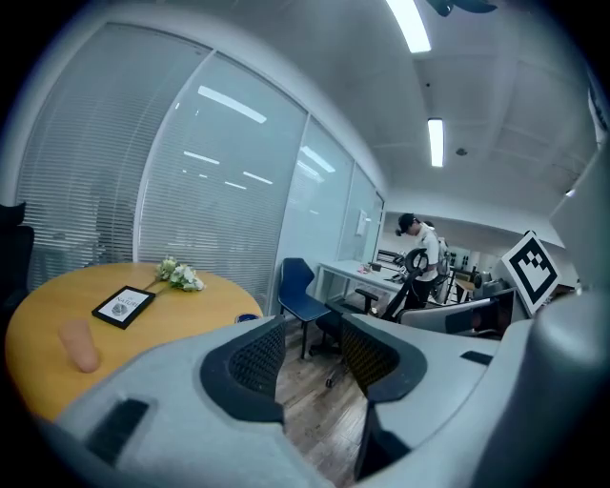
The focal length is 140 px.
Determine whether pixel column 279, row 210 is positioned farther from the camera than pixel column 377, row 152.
nope
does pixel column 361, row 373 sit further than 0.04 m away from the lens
yep
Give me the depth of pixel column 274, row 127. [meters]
1.04
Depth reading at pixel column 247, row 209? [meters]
1.06
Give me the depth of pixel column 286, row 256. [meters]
1.44
